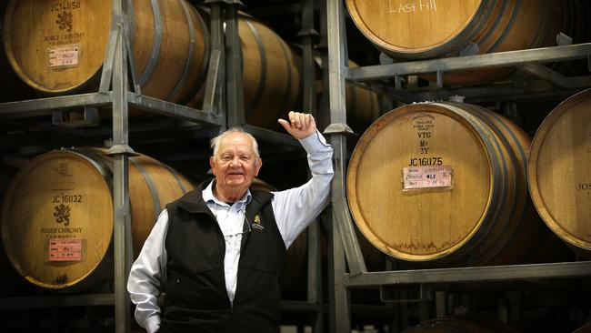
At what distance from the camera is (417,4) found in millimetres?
7000

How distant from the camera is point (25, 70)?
318 inches

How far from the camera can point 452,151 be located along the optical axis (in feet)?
22.3

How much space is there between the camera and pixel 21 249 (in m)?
7.96

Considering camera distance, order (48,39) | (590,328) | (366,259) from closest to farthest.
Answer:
(590,328) < (48,39) < (366,259)

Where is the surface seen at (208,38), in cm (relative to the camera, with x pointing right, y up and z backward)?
(-70, 103, -881)

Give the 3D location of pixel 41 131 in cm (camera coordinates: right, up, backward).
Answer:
(-221, 31, -953)

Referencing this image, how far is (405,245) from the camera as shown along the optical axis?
6.89m

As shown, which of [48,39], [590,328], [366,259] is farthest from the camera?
[366,259]

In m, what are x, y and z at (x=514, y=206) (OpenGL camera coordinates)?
(1.37, -0.25, -6.84)

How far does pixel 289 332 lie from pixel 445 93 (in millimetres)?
9835

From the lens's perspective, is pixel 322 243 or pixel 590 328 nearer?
pixel 590 328

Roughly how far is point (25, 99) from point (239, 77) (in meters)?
1.77

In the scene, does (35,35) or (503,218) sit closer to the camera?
(503,218)

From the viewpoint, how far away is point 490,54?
6.93 m

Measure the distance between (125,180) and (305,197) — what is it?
1300mm

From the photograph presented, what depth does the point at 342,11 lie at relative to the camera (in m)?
7.50

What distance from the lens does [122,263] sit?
7.40m

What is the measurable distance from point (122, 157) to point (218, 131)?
1.39 meters

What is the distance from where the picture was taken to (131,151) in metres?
7.48

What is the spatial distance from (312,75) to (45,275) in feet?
10.6

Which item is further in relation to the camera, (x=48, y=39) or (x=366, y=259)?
(x=366, y=259)

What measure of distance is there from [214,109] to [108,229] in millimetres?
1546
